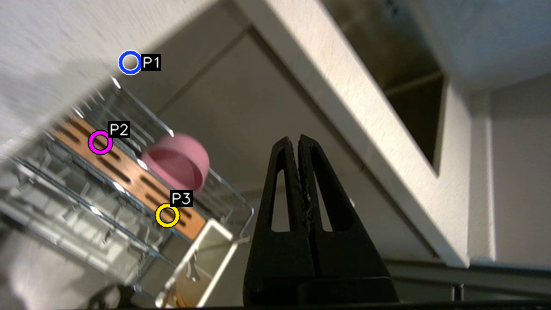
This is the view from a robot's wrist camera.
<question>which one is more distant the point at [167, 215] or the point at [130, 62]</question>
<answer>point at [167, 215]</answer>
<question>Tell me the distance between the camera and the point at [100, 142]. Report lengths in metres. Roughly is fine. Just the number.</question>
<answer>0.44</answer>
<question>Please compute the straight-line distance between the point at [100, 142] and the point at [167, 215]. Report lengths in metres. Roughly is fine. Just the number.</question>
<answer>0.16</answer>
